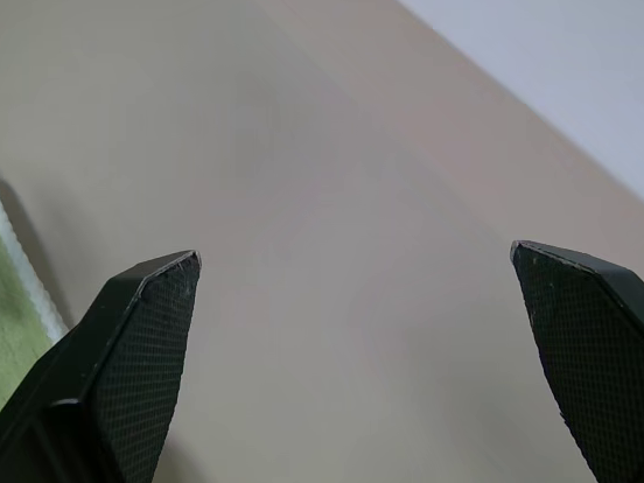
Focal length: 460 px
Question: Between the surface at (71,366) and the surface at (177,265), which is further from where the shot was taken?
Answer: the surface at (177,265)

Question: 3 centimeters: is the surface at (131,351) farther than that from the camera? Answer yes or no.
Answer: yes

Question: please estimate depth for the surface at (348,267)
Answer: around 35.6 centimeters

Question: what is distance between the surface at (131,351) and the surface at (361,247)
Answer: around 30.5 centimeters

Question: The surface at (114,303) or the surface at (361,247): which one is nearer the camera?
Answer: the surface at (114,303)

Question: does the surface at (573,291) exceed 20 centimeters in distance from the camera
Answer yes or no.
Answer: no

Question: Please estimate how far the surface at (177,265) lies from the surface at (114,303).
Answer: around 2.1 centimeters

